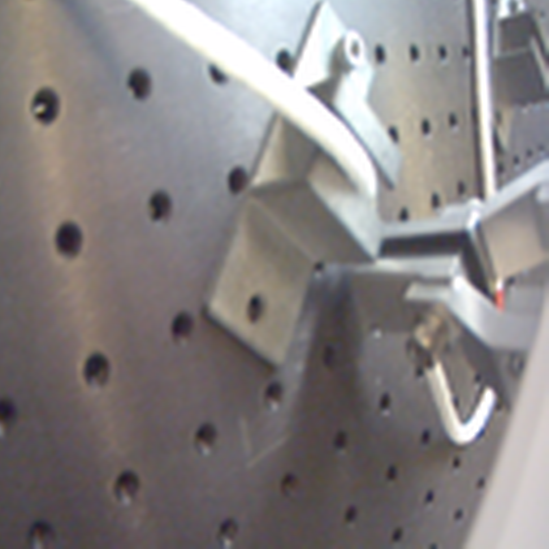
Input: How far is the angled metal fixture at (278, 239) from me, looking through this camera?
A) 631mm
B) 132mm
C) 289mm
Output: B)
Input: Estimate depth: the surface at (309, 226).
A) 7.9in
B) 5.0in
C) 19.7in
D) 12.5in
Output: B)
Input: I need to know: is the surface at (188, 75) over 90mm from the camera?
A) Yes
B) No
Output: A)
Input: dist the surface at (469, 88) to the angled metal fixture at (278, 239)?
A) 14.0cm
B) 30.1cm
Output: A)
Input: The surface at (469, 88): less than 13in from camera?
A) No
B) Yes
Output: B)
